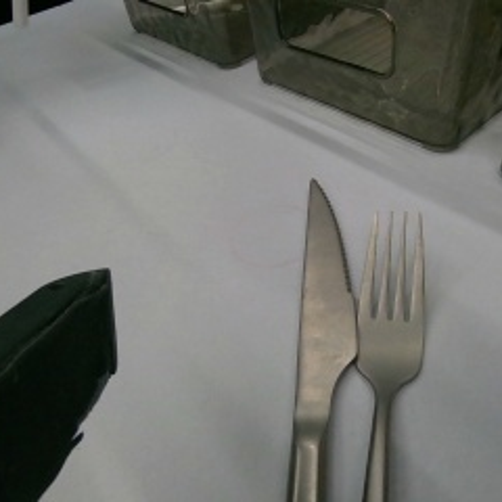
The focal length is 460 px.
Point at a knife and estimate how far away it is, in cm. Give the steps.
Pixel: (327, 344)
Edge pixels: (300, 340), (356, 344)
Span in the image = √((356 - 300)² + (344 - 340)²) = 56 px
Real span ≈ 2.0 cm
Depth = focal length · real span / span in the image = 460 · 2.0 / 56 = 16.4 cm
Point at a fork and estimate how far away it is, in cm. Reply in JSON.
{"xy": [392, 329], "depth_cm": 16.1}
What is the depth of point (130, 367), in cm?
16.7
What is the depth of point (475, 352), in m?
0.151
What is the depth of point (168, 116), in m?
0.290
